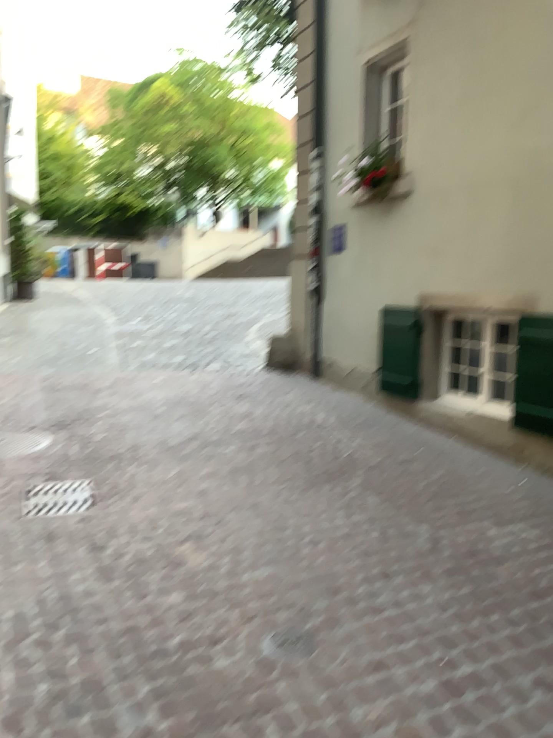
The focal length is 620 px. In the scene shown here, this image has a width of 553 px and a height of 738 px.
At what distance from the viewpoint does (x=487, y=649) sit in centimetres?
239

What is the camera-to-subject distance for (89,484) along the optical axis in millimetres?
4008

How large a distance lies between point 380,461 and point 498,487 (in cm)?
86

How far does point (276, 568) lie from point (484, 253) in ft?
9.78

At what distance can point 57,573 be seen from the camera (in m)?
2.87

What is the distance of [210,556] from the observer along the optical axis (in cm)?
308

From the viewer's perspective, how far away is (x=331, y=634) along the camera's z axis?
2.47 m

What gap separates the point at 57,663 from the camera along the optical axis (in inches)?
88.2

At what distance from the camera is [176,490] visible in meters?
3.94

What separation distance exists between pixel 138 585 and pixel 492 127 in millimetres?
3926

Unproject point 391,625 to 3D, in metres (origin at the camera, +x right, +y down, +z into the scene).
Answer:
(0.47, 1.06, 2.53)

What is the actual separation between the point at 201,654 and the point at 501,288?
3460 millimetres

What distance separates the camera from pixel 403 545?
3.25m

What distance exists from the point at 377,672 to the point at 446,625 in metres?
0.43

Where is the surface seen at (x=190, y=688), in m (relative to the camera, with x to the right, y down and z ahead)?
(-0.30, 1.11, 2.14)

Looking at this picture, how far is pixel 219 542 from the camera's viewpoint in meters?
3.24

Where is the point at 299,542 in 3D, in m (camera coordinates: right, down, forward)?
(0.12, 0.92, 3.26)
